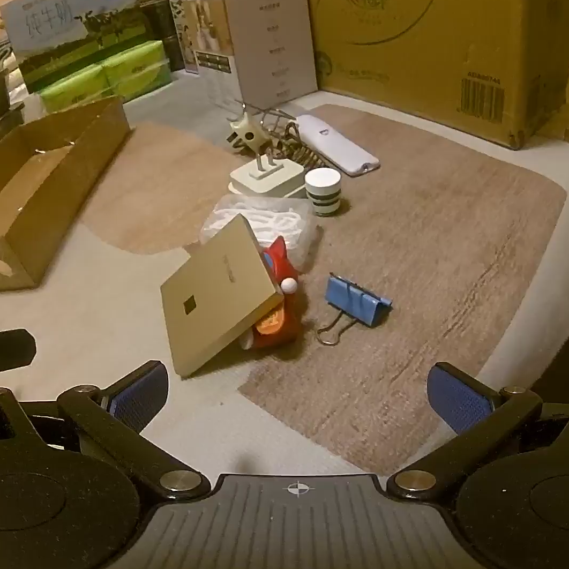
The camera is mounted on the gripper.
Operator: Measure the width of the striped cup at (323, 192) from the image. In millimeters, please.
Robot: 31 millimeters
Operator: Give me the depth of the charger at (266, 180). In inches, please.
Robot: 14.0 inches
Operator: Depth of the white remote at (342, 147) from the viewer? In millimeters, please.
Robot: 417 millimeters
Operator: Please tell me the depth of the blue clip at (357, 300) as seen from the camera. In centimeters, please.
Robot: 26.1 centimeters
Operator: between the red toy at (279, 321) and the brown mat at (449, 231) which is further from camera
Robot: the brown mat
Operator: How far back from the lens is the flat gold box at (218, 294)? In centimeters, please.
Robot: 25.7 centimeters
